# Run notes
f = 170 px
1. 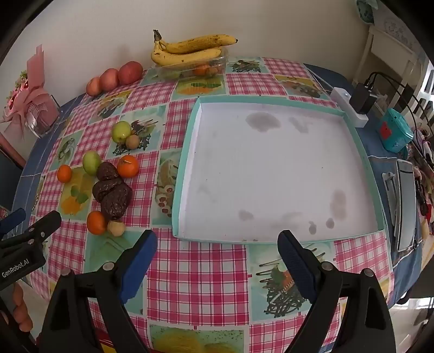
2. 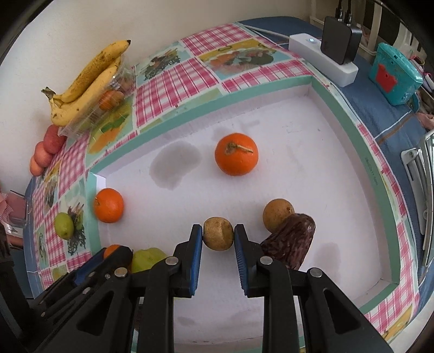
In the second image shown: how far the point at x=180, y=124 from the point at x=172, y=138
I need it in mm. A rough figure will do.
21
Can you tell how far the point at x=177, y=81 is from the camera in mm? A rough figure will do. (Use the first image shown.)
351
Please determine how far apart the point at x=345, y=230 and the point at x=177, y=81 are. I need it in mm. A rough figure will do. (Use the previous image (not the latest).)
463
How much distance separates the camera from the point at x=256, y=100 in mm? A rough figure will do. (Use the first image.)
257
